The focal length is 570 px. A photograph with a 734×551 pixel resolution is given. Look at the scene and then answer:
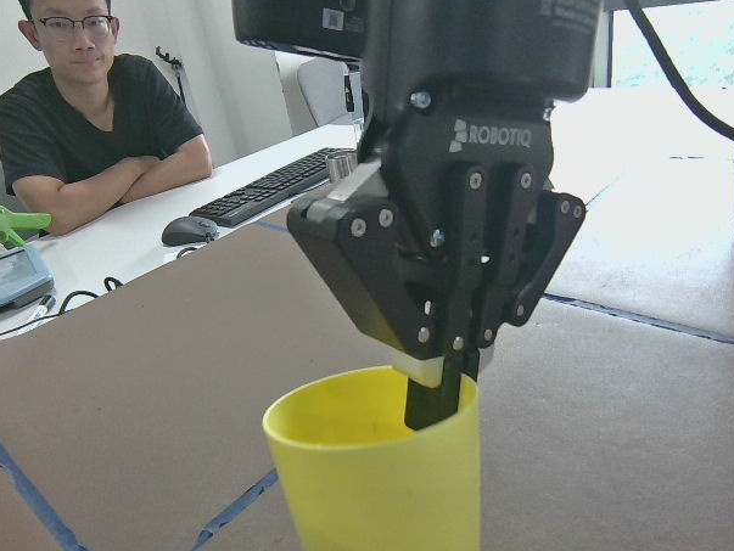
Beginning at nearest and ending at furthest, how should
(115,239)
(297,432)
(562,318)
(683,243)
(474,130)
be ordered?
(474,130) < (297,432) < (562,318) < (683,243) < (115,239)

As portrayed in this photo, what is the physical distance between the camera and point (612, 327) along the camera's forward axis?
1.482 feet

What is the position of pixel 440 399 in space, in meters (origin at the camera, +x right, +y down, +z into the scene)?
(0.026, 0.045, 0.204)

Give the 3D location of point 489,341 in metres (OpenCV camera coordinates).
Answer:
(0.044, 0.023, 0.201)

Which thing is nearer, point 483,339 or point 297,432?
point 483,339

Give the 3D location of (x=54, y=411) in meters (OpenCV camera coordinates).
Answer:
(-0.267, 0.117, 0.482)

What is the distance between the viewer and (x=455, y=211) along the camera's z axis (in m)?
0.177

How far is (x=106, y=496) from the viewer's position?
1.253 feet

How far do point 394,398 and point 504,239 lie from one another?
89mm

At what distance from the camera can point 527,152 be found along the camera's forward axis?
0.627ft

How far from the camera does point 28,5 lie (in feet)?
3.622

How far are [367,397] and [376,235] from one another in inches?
3.82

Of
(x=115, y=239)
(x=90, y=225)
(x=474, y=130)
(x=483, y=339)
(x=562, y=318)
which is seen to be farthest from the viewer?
(x=90, y=225)

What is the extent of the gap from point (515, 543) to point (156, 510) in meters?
0.224

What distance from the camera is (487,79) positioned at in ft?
0.524

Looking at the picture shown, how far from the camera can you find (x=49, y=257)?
42.74 inches

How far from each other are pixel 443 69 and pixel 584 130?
2.870 feet

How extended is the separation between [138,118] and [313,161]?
0.426 metres

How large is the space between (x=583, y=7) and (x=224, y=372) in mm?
410

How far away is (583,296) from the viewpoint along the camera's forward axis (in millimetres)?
499

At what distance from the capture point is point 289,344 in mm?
512

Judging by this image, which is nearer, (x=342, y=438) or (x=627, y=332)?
(x=342, y=438)
